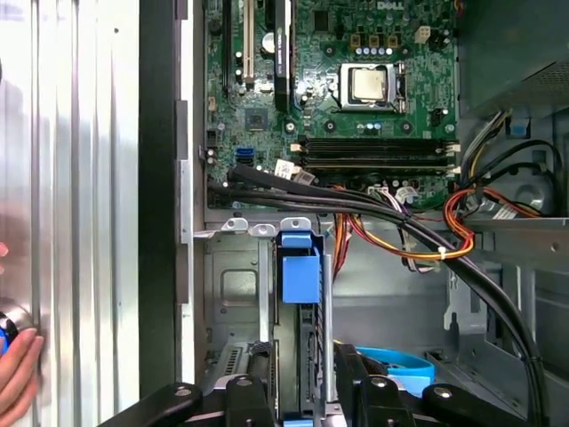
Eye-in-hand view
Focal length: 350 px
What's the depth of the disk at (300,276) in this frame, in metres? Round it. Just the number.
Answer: 0.20
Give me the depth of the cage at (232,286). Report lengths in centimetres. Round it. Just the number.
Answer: 35
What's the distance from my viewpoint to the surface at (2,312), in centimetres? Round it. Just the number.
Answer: 33
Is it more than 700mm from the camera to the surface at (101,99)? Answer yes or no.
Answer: no
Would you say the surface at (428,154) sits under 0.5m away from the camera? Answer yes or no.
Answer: yes
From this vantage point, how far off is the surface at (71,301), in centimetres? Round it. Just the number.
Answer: 35
